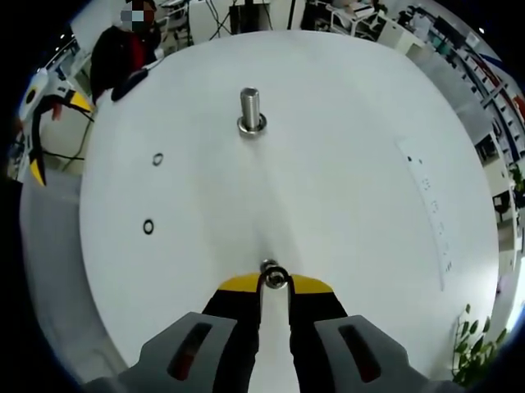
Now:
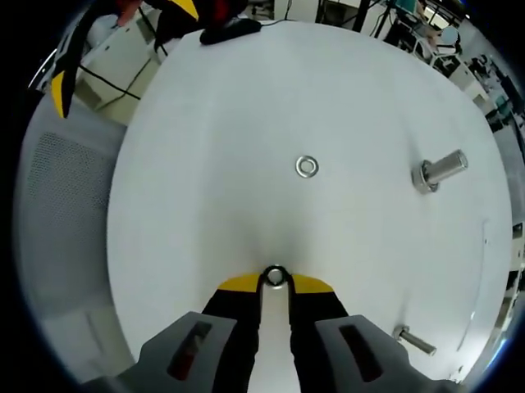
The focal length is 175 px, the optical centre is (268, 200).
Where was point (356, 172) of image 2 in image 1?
[188, 150]
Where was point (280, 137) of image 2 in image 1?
[147, 150]
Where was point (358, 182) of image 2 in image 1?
[189, 155]
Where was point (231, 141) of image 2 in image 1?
[126, 162]
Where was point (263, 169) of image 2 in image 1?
[139, 171]
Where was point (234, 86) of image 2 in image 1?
[128, 129]
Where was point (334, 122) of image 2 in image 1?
[176, 126]
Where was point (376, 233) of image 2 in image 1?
[205, 183]
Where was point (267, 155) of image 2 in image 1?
[141, 163]
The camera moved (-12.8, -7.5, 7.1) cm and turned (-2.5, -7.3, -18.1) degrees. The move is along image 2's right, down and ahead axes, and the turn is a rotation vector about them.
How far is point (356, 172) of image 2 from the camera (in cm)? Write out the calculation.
Match in image 1: (188, 150)
Lens distortion: too large to triangulate
Depth by eye: about 13.7 cm
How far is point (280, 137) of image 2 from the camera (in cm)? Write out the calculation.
Match in image 1: (147, 150)
Lens distortion: too large to triangulate
Depth by eye: about 14.4 cm
